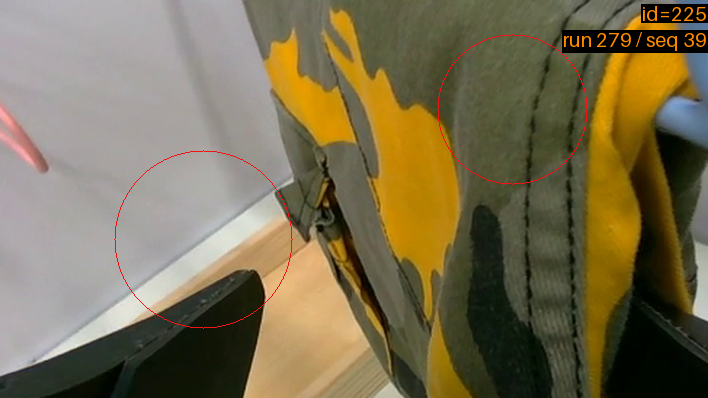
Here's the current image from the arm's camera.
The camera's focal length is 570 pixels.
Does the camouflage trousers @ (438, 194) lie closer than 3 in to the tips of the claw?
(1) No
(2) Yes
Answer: 2
